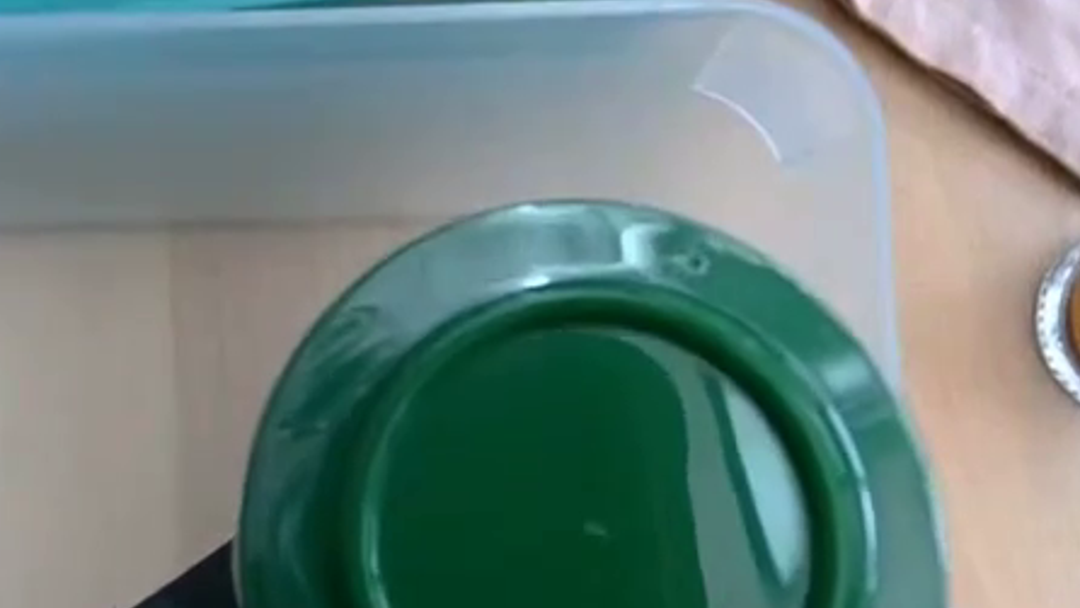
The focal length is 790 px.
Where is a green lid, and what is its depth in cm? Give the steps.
Pixel: (584, 495)
Opposite edges: (240, 511), (933, 511)
Size in pixels = 933 - 240 = 693 px
True size ~ 5.4 cm
Distance = focal length * true size / size in pixels = 790 * 5.4 / 693 = 6.2 cm
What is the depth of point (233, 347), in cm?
16.1
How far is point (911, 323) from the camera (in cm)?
16.6
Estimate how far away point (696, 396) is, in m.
0.060
